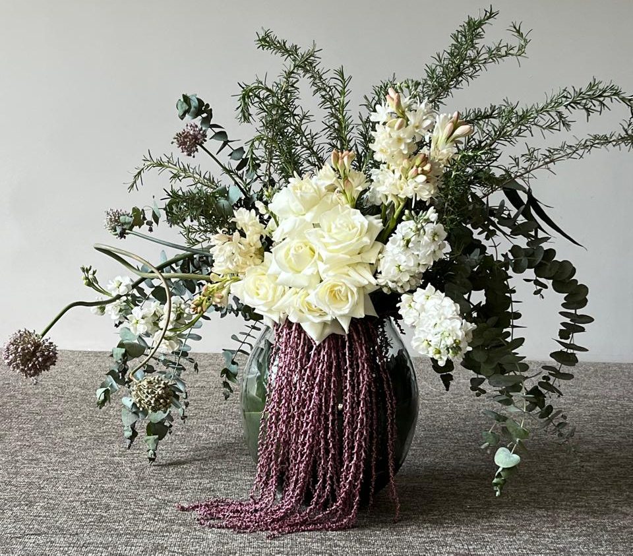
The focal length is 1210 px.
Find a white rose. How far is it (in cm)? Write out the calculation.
Location: (346, 237)
Edges: (305, 233), (381, 244)
Size in pixels = sqrt((381 - 305)^2 + (244 - 233)^2) = 77 px
Actual size: about 9.1 cm
Distance from the camera = focal length * actual size / size in pixels = 1210 * 9.1 / 77 = 143.0 cm
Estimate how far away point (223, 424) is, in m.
1.864
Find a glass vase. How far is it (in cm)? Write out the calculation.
Location: (398, 383)
Edges: (241, 384), (417, 405)
Size in pixels = sqrt((417 - 241)^2 + (405 - 384)^2) = 177 px
Actual size: about 22.7 cm
Distance from the camera = focal length * actual size / size in pixels = 1210 * 22.7 / 177 = 155.2 cm
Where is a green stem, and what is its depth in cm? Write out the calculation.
Location: (113, 297)
Edges: (41, 332), (190, 254)
Size in pixels = sqrt((190 - 41)^2 + (332 - 254)^2) = 168 px
Actual size: about 22.3 cm
Distance from the camera = focal length * actual size / size in pixels = 1210 * 22.3 / 168 = 160.6 cm
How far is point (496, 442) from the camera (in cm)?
144.4
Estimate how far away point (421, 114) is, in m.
1.443
